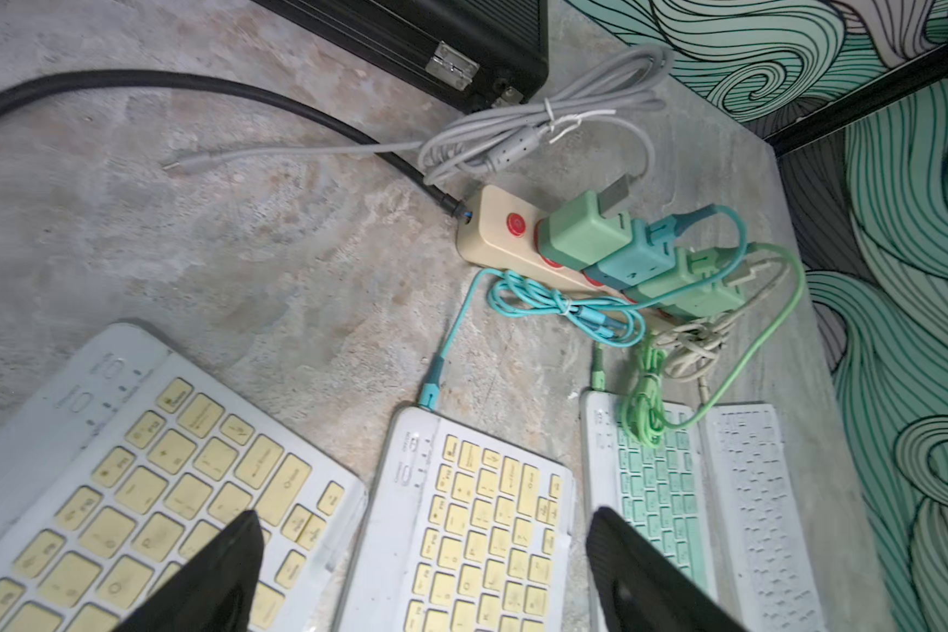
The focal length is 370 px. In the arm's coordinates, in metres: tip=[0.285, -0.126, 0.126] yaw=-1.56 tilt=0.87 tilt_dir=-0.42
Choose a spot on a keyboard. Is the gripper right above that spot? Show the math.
Keyboard: at (460, 560)
Spot straight below the gripper: (328, 475)
Gap right in the picture ≈ 0.080 m
Gap up in the picture ≈ -0.047 m
Picture right, in the arm's axes = (cos(yaw), sin(yaw)) = (cos(-1.56), sin(-1.56)) = (0.011, -1.000)
Picture up, in the arm's axes = (-sin(yaw), cos(yaw)) = (1.000, 0.011)
Move = gap right · picture right + gap up · picture up = 0.080 · (0.011, -1.000) + (-0.047) · (1.000, 0.011) = (-0.046, -0.081) m
Target = tip + move = (0.285, -0.126) + (-0.046, -0.081) = (0.239, -0.207) m
Distance to move = √((-0.046)² + (-0.081)²) = 0.093 m
Lined up (within 0.02 m)? 0.093 ≥ 0.02, so no
